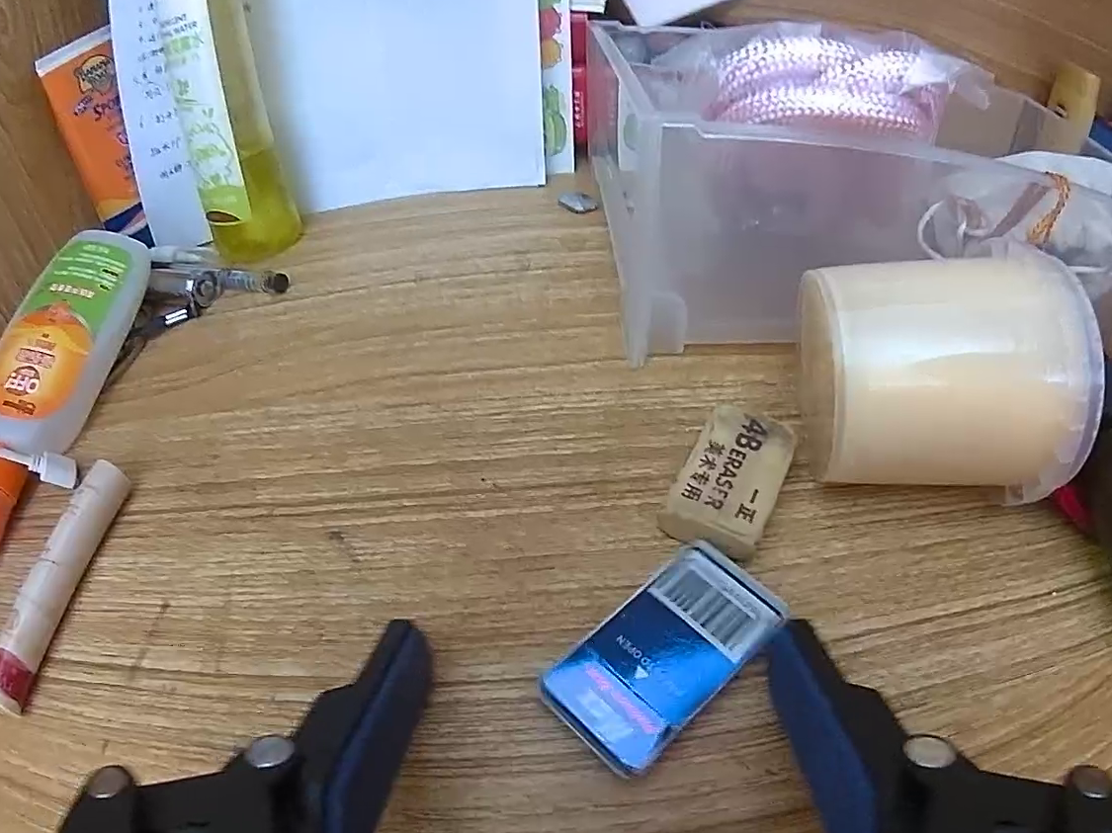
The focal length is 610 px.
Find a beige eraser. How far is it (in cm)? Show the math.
Position in the image: (729, 480)
Edge pixels: (684, 461), (776, 502)
Apparent size = sqrt((776 - 684)^2 + (502 - 461)^2) = 101 px
Physical size: about 2.4 cm
Distance = focal length * physical size / apparent size = 610 * 2.4 / 101 = 14.5 cm
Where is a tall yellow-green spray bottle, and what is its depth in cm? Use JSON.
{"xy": [220, 55], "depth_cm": 16.1}
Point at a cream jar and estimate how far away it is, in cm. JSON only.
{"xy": [947, 372], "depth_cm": 11.2}
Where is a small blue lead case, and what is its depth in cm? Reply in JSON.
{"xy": [665, 658], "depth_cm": 11.6}
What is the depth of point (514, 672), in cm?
12.2
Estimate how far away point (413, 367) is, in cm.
18.3
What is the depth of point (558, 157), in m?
0.267
